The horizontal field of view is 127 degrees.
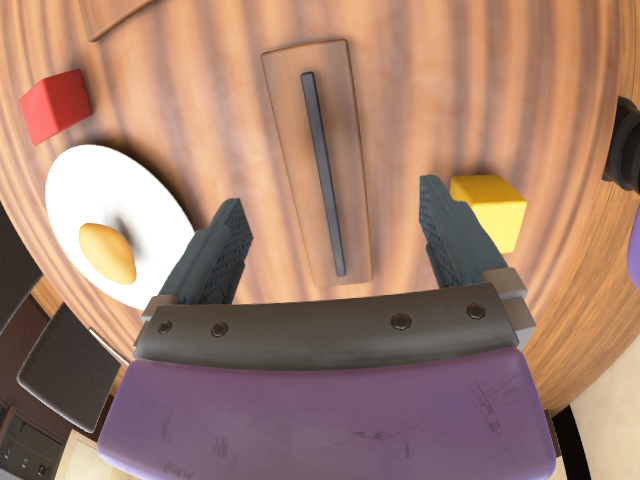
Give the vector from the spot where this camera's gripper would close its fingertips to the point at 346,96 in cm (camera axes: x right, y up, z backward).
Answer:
(1.2, 8.1, -2.7)

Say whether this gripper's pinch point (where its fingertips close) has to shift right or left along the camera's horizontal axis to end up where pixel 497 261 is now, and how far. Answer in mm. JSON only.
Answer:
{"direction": "right", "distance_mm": 51}

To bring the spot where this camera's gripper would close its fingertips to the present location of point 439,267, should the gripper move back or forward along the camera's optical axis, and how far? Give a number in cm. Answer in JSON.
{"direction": "back", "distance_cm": 3.8}

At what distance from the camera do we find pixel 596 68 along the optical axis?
138 mm

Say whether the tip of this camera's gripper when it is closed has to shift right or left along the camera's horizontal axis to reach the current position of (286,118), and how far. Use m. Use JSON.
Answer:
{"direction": "left", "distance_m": 0.029}

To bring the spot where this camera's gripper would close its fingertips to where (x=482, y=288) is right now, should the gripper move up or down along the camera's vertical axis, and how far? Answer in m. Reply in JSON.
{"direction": "down", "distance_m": 0.029}

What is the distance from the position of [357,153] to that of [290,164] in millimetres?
51

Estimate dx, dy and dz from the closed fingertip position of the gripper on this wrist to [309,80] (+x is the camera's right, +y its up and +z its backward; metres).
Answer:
(-0.012, 0.086, -0.015)

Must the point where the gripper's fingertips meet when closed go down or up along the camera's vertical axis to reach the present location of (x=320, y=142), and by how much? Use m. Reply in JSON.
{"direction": "up", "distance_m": 0.051}

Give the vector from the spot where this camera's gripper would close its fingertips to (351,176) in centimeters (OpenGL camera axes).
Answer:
(1.8, 3.2, -6.3)

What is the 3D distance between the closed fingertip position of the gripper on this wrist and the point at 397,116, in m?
0.102

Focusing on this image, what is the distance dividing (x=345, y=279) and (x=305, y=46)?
20.9 centimetres

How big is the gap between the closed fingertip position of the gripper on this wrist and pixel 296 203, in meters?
0.085

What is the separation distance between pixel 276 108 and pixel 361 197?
0.313 ft

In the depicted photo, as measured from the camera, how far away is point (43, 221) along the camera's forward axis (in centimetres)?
27.3

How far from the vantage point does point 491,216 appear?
0.186 meters

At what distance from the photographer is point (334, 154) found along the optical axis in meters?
0.206

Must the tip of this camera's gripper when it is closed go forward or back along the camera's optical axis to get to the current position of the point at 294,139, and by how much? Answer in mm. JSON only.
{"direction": "forward", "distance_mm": 48}

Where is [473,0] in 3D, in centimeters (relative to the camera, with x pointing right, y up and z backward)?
(11.0, 17.2, -13.4)

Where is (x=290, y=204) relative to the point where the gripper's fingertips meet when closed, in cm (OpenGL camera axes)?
(-3.1, 1.4, -9.5)
